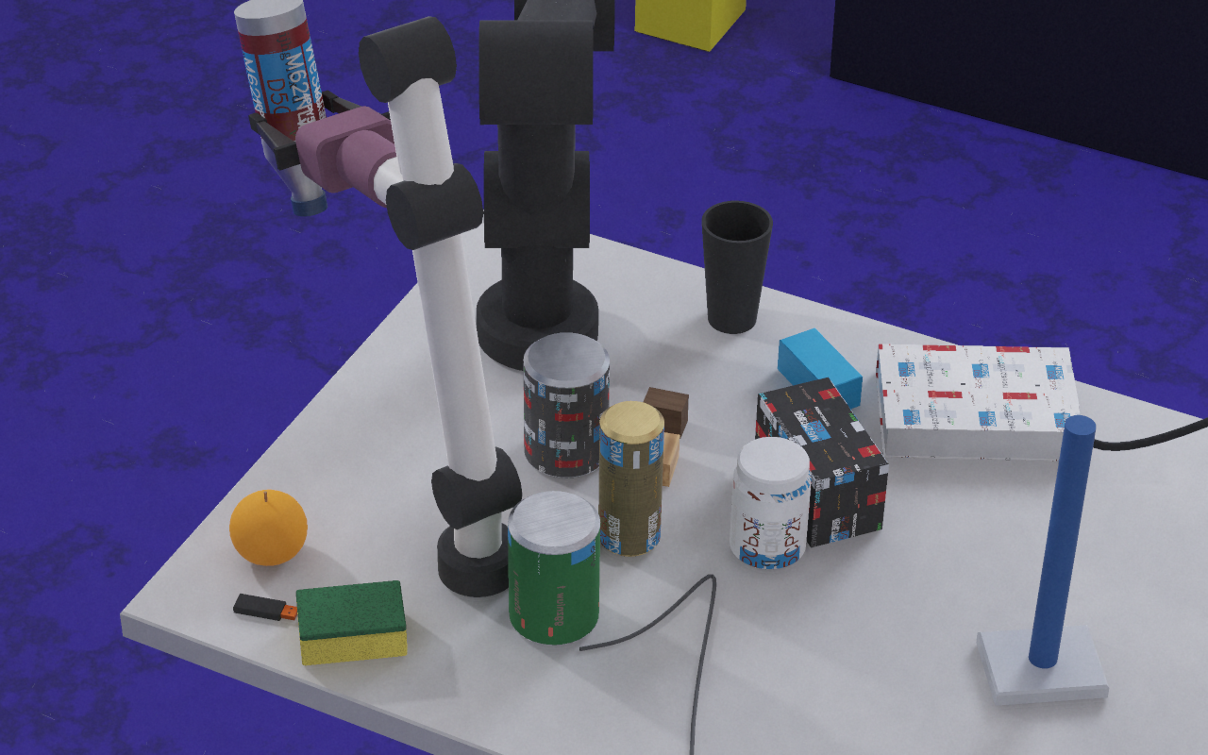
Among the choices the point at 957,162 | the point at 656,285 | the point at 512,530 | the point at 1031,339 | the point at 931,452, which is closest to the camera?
the point at 512,530

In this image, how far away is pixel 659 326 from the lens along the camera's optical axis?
100.70 inches

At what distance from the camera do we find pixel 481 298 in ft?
8.30

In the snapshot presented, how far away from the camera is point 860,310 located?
3781 millimetres

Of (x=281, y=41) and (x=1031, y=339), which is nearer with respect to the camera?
(x=281, y=41)

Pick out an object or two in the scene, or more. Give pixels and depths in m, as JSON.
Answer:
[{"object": "cup", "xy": [734, 262], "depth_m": 2.488}, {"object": "can", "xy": [554, 567], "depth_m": 2.171}]

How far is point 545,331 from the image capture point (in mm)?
2493

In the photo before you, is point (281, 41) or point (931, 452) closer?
point (281, 41)

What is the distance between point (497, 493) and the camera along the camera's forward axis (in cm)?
221.8

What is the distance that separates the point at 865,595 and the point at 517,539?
1.021 feet

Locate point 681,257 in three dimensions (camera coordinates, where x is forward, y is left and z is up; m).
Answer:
(3.871, -0.110, 0.170)

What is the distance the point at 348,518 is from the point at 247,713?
0.90m

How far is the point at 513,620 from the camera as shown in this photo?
2.24 m

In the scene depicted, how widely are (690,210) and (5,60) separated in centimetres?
111.6

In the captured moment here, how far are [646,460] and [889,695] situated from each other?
273mm

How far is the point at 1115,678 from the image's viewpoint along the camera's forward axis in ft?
7.26

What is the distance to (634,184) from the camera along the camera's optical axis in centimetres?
400.6

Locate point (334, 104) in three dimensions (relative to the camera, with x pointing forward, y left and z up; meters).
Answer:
(2.308, 0.227, 0.230)
